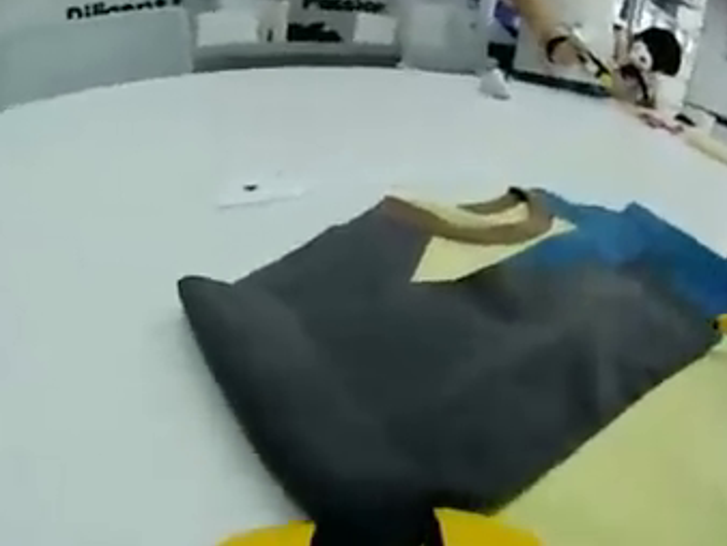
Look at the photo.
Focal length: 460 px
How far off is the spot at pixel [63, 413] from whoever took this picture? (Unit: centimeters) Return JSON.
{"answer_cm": 13.7}
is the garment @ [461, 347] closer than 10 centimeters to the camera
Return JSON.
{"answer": false}
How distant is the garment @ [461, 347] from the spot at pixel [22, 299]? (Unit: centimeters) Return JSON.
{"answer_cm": 21.7}
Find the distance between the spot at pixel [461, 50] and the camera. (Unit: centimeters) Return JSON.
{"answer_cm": 215.5}
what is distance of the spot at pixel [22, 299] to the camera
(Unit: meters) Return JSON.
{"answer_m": 0.187}
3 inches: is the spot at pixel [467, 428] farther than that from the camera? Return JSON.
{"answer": true}
